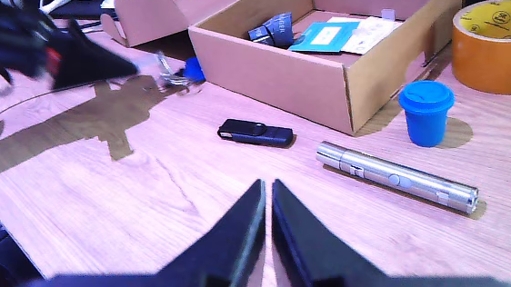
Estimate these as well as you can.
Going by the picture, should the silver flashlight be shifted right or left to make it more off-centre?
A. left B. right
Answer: B
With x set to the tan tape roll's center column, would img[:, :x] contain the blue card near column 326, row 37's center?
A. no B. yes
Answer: B
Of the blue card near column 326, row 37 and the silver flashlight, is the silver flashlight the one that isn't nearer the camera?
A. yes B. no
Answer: B
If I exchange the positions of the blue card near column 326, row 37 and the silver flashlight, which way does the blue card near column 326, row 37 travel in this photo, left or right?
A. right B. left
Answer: A
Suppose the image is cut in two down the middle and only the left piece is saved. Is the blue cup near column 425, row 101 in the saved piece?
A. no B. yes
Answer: A
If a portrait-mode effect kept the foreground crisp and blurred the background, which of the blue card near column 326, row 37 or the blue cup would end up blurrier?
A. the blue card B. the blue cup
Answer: A
